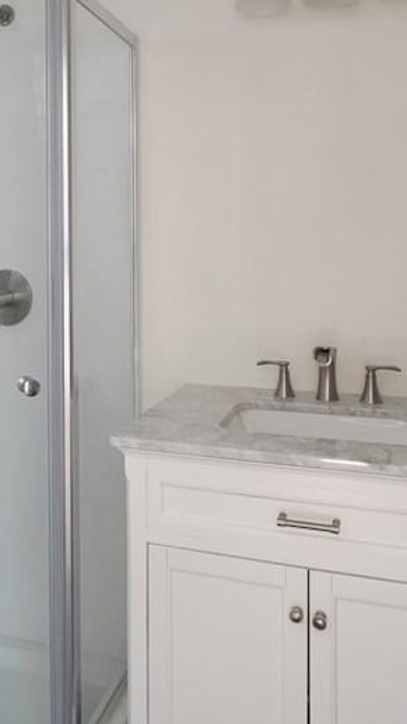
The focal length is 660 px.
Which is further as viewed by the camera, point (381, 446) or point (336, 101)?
point (336, 101)

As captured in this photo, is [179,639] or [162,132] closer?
[179,639]

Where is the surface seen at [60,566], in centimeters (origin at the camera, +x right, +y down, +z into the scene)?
(-35, 47, 165)

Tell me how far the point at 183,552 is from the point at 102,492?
441mm

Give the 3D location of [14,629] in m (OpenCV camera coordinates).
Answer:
(-0.54, 0.73, 1.95)

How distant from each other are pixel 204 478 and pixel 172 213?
873 millimetres

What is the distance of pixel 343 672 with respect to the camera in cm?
139

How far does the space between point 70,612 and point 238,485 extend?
58 centimetres

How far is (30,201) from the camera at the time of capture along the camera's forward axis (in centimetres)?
158

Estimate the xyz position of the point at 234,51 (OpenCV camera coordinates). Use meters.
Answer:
(0.09, -0.91, 1.82)

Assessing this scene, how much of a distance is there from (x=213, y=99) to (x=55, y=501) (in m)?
1.19

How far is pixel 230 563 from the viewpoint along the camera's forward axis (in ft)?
4.65

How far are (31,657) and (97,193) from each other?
1.25 m

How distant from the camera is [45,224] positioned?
153 cm

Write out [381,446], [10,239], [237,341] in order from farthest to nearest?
[237,341] > [10,239] > [381,446]

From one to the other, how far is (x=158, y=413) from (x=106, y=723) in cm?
84

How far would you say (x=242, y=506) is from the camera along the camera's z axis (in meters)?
1.40

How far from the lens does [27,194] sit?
62.5 inches

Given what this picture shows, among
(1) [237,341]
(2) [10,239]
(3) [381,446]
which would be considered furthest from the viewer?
(1) [237,341]

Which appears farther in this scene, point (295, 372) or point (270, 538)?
point (295, 372)

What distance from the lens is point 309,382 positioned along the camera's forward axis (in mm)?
1916

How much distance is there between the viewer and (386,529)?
133 centimetres

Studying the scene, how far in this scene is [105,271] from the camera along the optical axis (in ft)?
5.79
